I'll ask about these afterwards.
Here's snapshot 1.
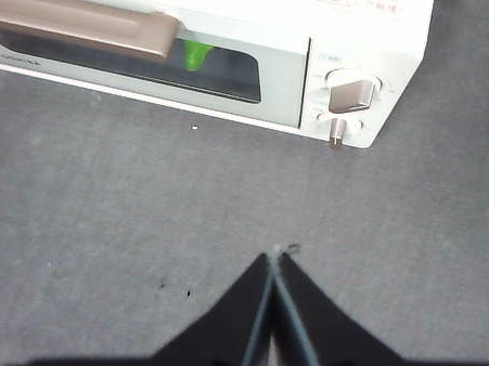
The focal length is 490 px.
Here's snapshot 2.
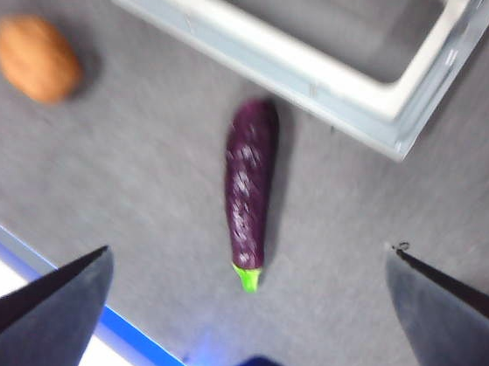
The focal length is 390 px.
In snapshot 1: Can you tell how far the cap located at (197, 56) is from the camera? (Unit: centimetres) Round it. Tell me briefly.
About 36 centimeters from the camera.

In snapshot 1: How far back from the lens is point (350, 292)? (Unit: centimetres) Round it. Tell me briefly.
About 43 centimeters.

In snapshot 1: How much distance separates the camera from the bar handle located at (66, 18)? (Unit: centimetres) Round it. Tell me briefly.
Estimated at 29 centimeters.

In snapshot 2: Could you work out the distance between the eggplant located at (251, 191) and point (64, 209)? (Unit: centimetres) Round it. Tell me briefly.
Best guess: 20 centimeters.

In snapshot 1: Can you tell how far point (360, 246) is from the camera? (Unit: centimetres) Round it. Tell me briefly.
Its depth is about 44 centimeters.

